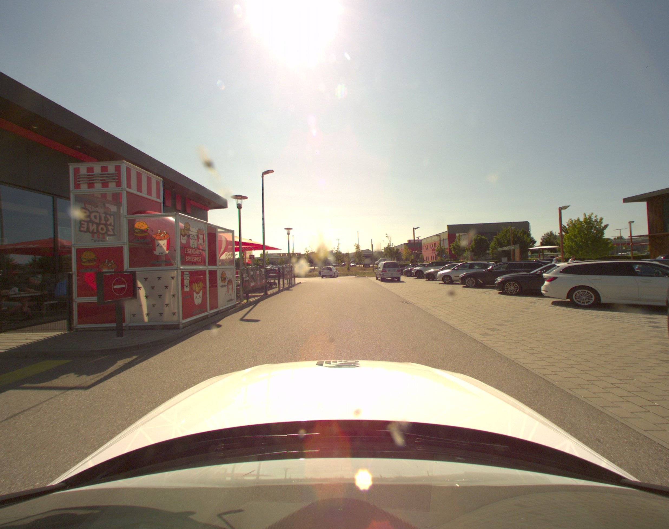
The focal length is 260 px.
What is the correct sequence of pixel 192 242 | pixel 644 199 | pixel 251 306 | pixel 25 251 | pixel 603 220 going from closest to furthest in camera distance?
1. pixel 192 242
2. pixel 251 306
3. pixel 25 251
4. pixel 603 220
5. pixel 644 199

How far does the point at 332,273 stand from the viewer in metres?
33.0

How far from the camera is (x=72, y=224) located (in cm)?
585

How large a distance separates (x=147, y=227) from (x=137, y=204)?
32.2 inches

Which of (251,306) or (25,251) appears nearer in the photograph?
(251,306)

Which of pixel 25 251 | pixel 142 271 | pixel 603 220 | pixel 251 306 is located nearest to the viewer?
pixel 142 271

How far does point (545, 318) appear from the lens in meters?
6.94

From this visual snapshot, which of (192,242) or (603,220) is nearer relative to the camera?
(192,242)

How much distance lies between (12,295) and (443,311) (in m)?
11.8

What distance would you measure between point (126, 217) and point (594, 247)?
97.5ft

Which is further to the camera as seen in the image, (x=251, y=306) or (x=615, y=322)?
(x=251, y=306)

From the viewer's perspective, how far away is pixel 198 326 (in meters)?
6.23

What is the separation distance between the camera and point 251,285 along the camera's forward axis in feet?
33.5

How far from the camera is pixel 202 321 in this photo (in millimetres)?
6592

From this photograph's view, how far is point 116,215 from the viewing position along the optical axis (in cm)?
704

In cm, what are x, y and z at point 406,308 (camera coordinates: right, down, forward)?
(238, 145, 877)

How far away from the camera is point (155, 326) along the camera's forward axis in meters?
5.94

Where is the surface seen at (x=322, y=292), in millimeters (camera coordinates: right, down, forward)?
(-676, 1461, 14135)

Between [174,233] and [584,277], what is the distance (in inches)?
471

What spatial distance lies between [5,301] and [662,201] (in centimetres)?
5713

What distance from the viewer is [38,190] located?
350 inches

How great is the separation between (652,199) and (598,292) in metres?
43.9

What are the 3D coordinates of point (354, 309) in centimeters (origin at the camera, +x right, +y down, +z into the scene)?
(65, 145, 858)
